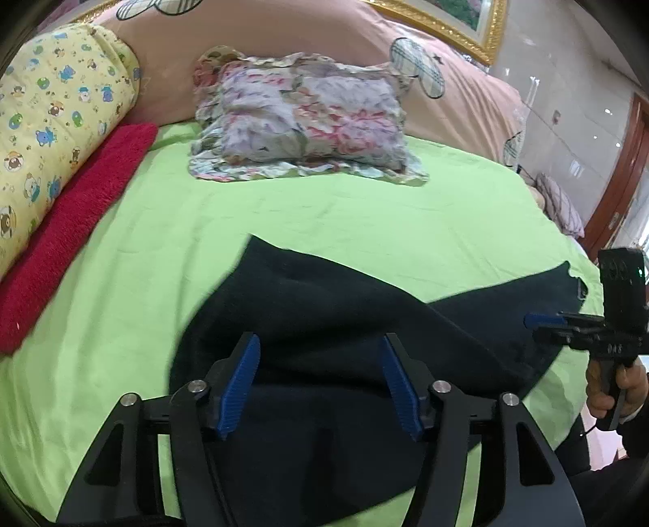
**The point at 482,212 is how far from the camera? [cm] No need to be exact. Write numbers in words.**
forty-eight centimetres

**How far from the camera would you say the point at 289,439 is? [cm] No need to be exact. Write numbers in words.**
fifteen centimetres

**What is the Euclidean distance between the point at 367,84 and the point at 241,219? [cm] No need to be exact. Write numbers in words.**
thirty-nine centimetres

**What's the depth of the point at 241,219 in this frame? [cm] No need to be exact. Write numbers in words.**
thirty-one centimetres

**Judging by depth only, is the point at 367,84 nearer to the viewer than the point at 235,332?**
nope

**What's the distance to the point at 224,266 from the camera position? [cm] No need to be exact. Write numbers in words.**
twenty-five centimetres

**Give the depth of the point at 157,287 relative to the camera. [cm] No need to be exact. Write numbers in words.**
twenty-one centimetres

